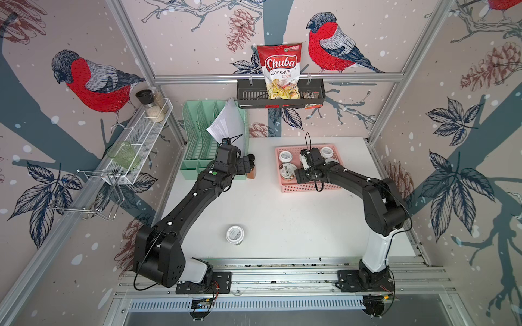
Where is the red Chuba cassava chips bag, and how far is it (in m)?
(281, 84), 0.870 m
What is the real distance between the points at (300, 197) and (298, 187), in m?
0.061
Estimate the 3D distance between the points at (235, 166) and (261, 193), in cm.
32.6
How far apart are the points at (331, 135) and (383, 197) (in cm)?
75.4
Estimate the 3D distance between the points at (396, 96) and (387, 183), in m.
0.691
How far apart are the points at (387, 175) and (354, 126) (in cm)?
34.7
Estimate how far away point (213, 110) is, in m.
1.017
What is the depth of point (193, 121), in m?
1.152
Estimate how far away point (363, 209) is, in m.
0.553
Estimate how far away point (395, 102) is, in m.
1.034
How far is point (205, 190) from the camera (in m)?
0.539
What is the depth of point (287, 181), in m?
1.031
